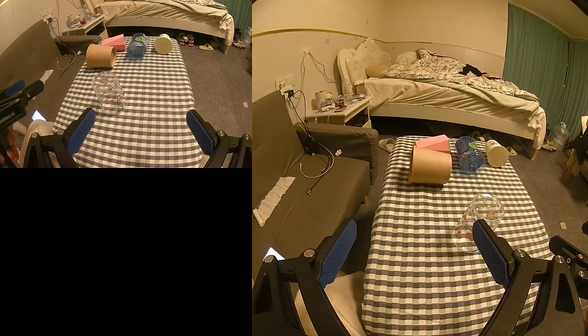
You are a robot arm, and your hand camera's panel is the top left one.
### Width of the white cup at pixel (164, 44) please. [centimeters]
7.2 cm

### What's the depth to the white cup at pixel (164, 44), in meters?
0.400 m

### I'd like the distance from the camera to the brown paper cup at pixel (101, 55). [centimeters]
33.4 cm

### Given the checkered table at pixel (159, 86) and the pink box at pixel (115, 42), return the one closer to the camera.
The checkered table

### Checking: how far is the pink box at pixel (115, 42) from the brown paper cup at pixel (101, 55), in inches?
4.5 in

